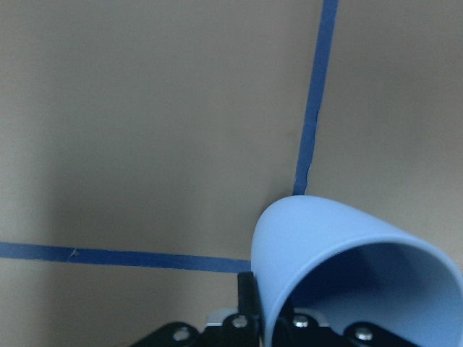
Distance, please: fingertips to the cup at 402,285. approximately 0.07 metres
